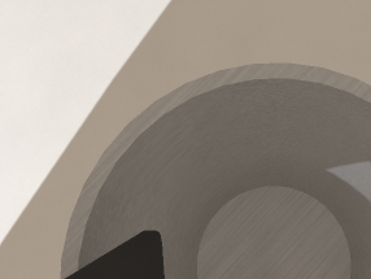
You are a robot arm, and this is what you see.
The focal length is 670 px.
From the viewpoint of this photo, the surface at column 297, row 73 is 12.2 centimetres away.
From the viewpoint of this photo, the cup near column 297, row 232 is 20.6 centimetres away.
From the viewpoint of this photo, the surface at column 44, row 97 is 22.7 centimetres away.
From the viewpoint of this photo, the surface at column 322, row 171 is 17.6 centimetres away.
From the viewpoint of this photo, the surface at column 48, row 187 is 22.2 centimetres away.
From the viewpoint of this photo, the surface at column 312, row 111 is 13.7 centimetres away.
